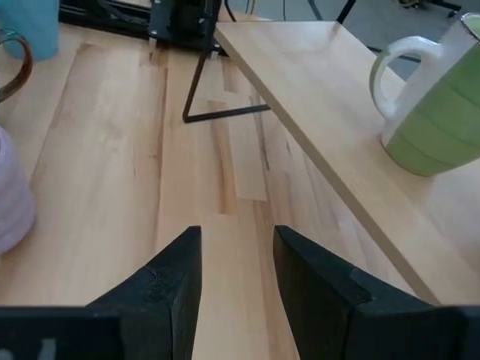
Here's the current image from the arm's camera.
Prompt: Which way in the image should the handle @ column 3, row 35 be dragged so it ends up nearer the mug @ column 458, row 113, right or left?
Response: right

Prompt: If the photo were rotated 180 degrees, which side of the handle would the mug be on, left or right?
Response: left

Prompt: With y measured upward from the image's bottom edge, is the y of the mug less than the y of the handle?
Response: yes

